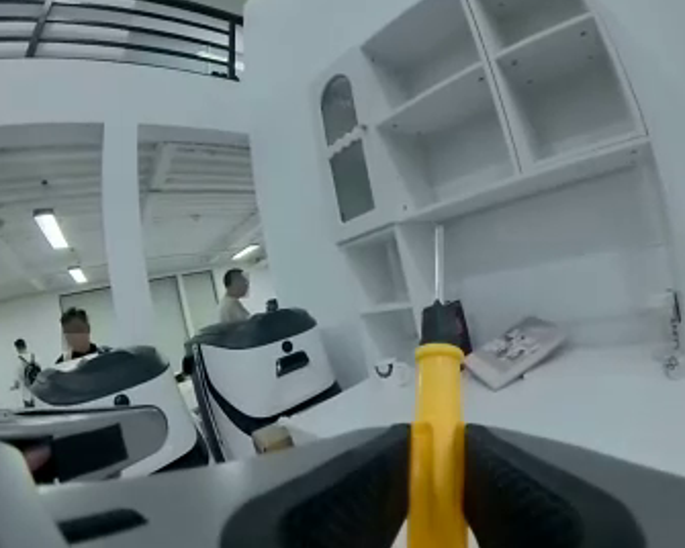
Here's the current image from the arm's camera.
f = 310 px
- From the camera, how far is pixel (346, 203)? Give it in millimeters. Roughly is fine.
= 1091
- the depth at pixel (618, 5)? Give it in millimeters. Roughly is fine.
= 465
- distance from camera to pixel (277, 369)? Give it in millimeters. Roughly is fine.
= 1345
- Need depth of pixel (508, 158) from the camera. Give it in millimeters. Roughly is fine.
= 838
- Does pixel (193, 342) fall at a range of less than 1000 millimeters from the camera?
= no
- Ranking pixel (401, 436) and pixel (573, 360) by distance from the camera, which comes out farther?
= pixel (573, 360)
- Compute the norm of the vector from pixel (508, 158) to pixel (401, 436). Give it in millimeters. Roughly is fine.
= 984
